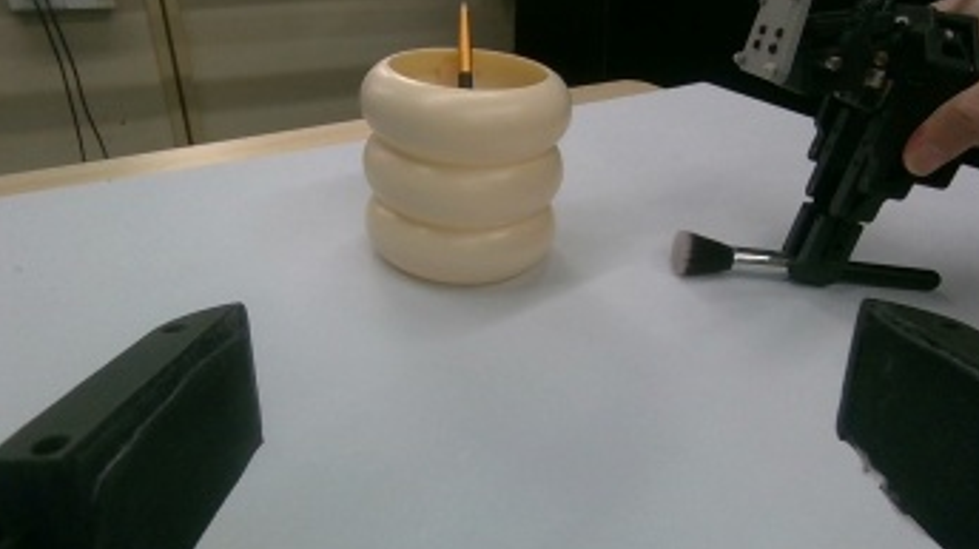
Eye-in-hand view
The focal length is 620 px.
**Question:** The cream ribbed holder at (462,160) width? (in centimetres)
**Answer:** Around 9.5 centimetres, I'd say.

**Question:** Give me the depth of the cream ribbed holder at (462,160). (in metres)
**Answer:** About 0.273 metres.

